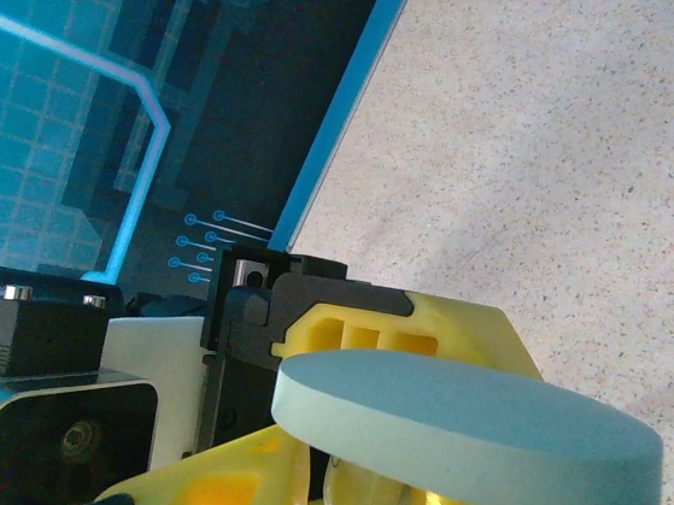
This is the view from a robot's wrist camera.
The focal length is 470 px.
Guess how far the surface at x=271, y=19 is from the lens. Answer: It's roughly 0.648m from the lens.
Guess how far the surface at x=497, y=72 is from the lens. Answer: It's roughly 0.482m from the lens.
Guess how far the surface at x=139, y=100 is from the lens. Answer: It's roughly 0.615m from the lens.
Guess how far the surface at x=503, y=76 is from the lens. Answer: It's roughly 0.474m from the lens.
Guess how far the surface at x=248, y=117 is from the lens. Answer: It's roughly 0.691m from the lens.
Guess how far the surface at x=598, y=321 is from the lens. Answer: It's roughly 0.349m from the lens.
